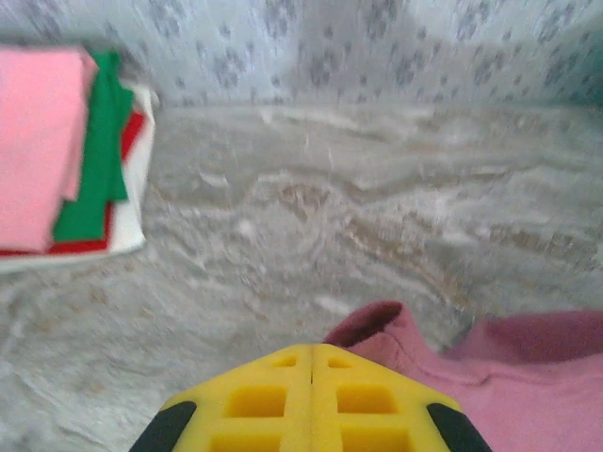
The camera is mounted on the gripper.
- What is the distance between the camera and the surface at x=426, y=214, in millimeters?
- I'd estimate 395 mm.
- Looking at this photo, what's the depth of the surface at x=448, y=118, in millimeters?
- 484 mm from the camera.
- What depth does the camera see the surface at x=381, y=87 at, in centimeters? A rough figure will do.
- 49 cm from the camera.
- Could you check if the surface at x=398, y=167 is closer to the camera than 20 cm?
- No.
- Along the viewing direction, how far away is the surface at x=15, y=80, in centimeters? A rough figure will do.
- Looks like 32 cm.
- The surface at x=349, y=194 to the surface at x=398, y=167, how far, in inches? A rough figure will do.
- They're about 3 in apart.
